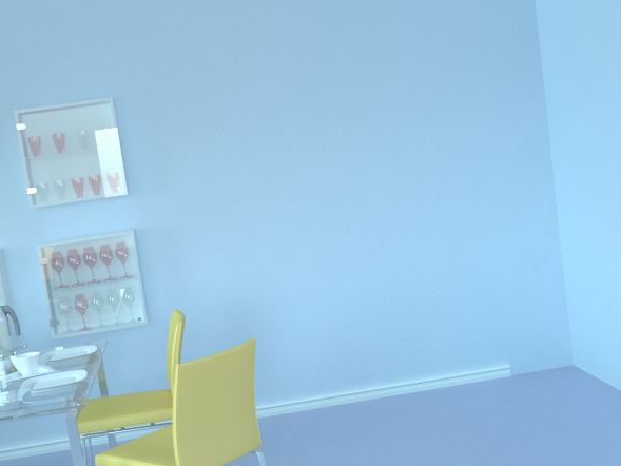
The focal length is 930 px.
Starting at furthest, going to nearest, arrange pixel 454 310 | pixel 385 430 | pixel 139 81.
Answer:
pixel 454 310
pixel 139 81
pixel 385 430

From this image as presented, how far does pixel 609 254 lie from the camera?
423 centimetres

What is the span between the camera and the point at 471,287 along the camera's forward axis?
4.76m

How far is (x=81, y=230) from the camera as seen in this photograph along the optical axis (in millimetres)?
4444

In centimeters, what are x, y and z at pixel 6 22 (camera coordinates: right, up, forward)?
(-142, 98, 433)

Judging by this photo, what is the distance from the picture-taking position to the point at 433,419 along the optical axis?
167 inches

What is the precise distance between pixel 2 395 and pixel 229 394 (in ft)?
2.70

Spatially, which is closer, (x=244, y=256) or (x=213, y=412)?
(x=213, y=412)

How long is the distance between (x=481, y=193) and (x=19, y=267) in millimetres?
2297

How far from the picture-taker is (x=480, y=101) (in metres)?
4.71

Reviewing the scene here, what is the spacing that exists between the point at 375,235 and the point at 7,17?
2040mm

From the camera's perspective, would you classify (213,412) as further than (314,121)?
No

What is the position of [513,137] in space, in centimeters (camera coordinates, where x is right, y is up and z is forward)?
(101, 47, 475)

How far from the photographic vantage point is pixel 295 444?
162 inches

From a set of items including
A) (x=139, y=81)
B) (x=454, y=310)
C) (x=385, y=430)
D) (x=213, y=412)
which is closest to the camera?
(x=213, y=412)

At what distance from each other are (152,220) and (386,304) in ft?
4.05

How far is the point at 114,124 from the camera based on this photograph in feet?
14.1

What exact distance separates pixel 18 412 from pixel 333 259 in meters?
2.12

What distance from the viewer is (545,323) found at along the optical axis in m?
4.83

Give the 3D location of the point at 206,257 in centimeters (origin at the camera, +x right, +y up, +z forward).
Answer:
(-51, -12, 454)

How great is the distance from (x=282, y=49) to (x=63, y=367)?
1.92 m

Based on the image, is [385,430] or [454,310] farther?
[454,310]

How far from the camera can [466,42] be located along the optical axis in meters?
4.68
